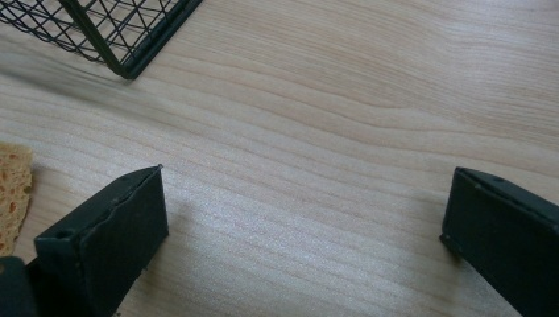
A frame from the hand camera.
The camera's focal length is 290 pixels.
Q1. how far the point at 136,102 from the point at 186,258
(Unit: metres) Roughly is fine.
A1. 0.07 metres or so.

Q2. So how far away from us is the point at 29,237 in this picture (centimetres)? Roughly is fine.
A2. 10 centimetres from the camera.

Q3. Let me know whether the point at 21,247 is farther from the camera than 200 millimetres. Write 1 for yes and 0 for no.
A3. 0

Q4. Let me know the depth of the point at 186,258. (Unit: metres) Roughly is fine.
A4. It's 0.09 metres away.

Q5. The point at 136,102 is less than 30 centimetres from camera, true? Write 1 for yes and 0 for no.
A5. 1

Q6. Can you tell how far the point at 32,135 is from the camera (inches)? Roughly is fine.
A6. The depth is 4 inches.

